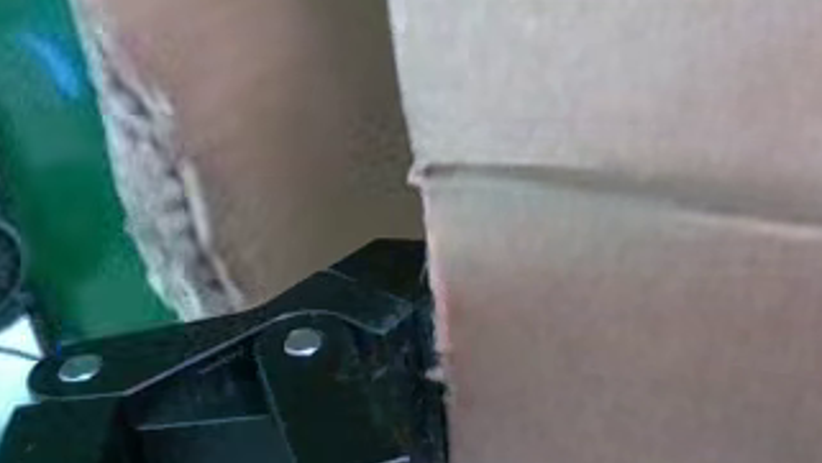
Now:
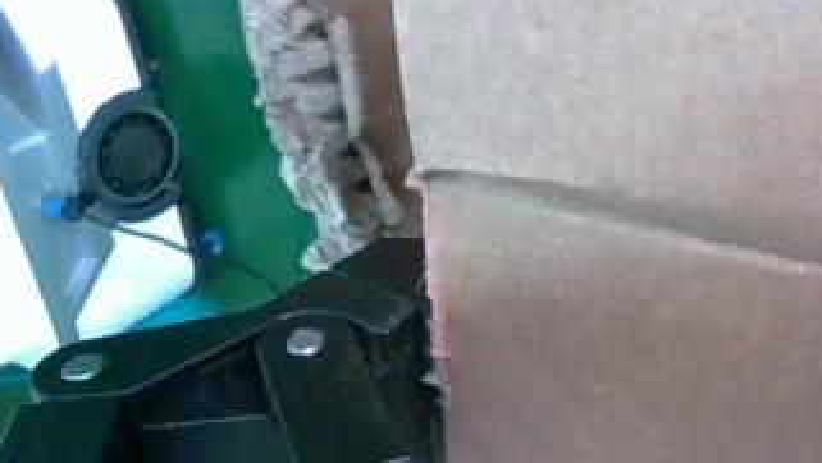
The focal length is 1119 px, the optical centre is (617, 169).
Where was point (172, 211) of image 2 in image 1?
[23, 321]
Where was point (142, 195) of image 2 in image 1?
out of view
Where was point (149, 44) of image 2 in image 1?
out of view
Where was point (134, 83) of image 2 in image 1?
out of view
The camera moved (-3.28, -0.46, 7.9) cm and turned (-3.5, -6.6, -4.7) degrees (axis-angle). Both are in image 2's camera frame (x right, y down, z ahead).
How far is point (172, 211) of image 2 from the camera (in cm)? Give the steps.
Same point in image 1: (23, 321)
Lens distortion: small
Without the rotation = (23, 321) rotated by (3.5, 6.6, 4.7) degrees = (175, 205)
Disparity in y = 205 - 211 = -6 px, too small to triangulate
Depth by eye ≈ 170.9 cm
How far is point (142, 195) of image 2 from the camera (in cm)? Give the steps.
Same point in image 1: out of view, so can't triangulate
Depth by eye ≈ 163.9 cm
